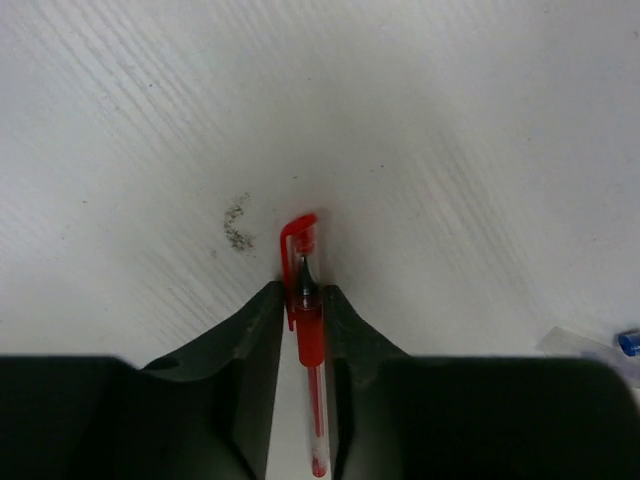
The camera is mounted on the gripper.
Prompt: How far from the tabletop located at (449, 120) is point (192, 95)? In cm, please. Number only.
Response: 7.8

Prompt: Which is nearest the camera out of the tabletop located at (449, 120) and point (27, 228)?
Response: tabletop located at (449, 120)

Prompt: distance camera point (197, 73)
In cm, please. Number only.
Response: 11.3

Prompt: How far does the camera sit from point (190, 72)? In cm, please. Number only.
Response: 11.3

Prompt: In this picture, how far from the camera is point (84, 243)? In cm, please. Number only.
Response: 14.3

Prompt: How far is point (276, 159) from me, looking through this camera? In cm, please. Number only.
Response: 12.6

